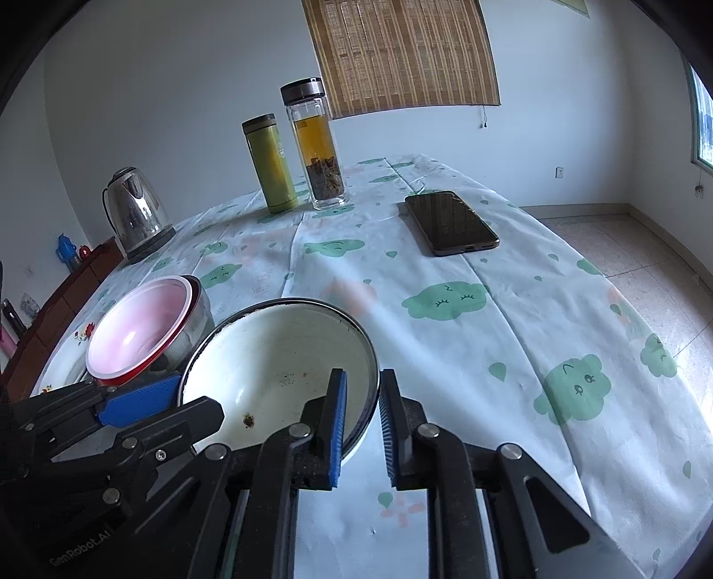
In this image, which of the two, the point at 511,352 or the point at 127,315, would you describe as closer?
the point at 511,352

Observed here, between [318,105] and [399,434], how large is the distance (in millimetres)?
423

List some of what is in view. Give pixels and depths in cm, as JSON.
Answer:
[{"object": "black smartphone", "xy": [450, 223], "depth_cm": 28.8}]

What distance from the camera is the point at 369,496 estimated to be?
11.2 cm

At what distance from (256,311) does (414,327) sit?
0.355 ft

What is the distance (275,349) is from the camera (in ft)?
0.544

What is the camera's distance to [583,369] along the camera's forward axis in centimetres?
13.1

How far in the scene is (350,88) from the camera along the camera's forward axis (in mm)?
1312

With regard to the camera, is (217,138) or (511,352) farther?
(217,138)

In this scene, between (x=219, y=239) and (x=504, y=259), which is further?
(x=219, y=239)

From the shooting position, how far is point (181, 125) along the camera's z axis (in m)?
1.246

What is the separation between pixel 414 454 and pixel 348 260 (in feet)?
0.762

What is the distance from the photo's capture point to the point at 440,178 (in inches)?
17.35

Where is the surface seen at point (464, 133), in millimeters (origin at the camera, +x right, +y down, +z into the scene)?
(708, -1166, 1479)

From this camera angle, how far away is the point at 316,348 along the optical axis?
0.521 feet

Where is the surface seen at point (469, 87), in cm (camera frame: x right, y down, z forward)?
(72.3, -145.1, 126.1)

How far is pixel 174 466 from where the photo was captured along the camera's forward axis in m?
0.132

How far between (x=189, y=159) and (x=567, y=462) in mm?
2150
